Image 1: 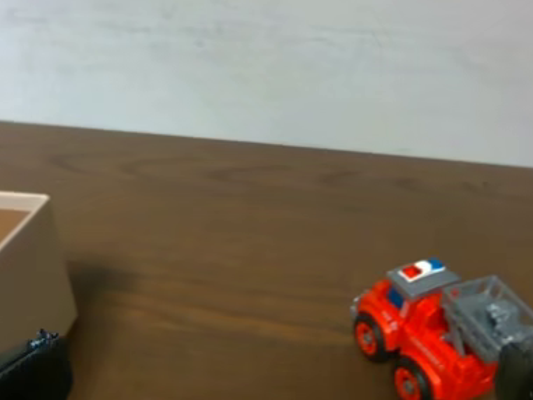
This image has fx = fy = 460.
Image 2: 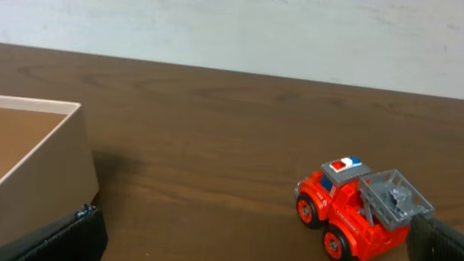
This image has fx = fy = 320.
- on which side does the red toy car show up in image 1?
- right
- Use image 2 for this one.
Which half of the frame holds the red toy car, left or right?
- right
